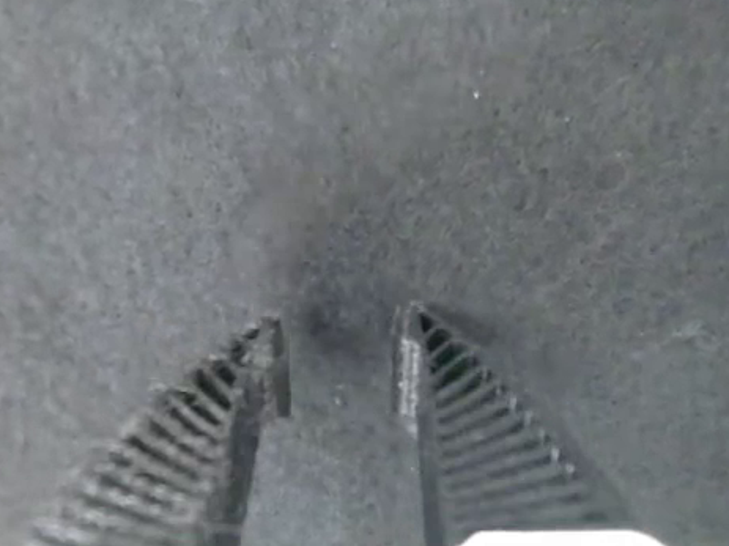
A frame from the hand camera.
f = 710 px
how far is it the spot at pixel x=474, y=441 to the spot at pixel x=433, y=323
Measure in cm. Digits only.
3.0
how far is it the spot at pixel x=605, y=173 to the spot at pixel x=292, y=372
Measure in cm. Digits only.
6.5
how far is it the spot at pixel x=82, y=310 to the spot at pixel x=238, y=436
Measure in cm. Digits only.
4.8
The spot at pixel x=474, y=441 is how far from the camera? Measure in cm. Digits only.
9.5
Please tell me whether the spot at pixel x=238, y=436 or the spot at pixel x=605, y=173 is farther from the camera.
spot at pixel x=605, y=173
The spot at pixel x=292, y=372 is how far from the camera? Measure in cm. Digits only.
13.1
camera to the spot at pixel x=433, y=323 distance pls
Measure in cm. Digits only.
12.1
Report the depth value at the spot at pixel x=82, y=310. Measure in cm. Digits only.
12.9
